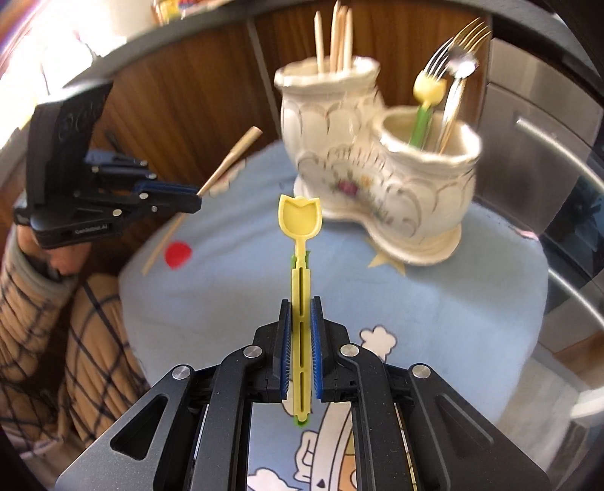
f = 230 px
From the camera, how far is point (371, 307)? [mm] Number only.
194
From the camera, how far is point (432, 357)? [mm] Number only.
157
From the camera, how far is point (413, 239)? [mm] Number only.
174
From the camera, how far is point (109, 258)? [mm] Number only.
382
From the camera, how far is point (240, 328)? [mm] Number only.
202
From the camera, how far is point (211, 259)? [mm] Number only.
252
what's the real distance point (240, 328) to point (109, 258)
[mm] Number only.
413
